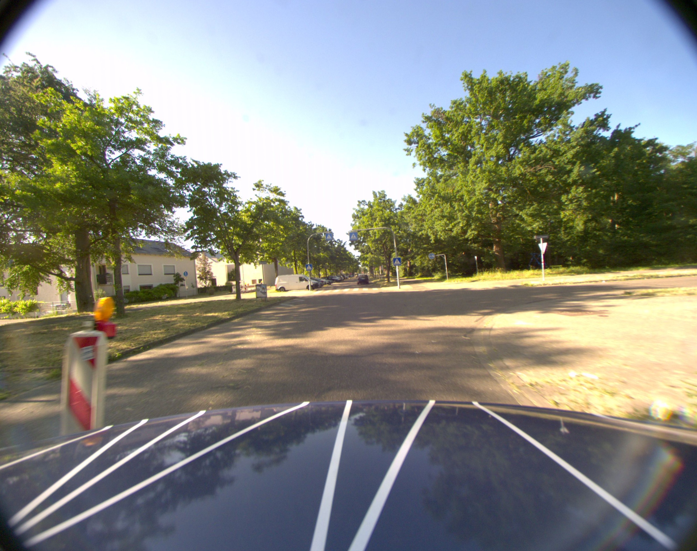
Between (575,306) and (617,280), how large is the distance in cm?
1104

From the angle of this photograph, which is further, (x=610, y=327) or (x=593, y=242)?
(x=593, y=242)

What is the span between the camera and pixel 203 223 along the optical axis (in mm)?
14120

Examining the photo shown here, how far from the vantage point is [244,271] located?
202 feet

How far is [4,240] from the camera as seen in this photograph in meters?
15.1

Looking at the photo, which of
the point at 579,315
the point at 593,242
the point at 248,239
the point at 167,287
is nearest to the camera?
the point at 579,315

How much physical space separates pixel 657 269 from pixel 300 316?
27670 millimetres

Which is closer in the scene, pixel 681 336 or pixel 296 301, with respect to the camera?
pixel 681 336

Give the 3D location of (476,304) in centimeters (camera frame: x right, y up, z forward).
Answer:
(543, -114, 1046)

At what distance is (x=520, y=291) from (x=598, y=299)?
4224mm

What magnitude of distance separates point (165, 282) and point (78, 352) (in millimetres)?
44970

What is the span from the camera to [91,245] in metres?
17.2

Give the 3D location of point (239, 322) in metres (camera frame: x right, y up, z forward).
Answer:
(-4.61, -1.85, 10.24)

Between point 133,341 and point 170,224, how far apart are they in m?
17.9

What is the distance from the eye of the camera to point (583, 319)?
660 cm

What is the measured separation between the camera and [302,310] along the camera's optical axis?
12.5m

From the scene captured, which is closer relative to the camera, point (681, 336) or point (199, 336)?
point (681, 336)

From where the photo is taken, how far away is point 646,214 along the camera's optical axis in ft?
89.9

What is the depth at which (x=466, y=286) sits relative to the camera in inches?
778

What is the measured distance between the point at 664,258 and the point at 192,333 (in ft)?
118

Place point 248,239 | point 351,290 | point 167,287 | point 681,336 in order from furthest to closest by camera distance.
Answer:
1. point 167,287
2. point 351,290
3. point 248,239
4. point 681,336

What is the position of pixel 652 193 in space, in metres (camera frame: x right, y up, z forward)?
(29.21, 8.14, 23.64)

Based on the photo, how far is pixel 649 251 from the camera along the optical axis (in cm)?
2251
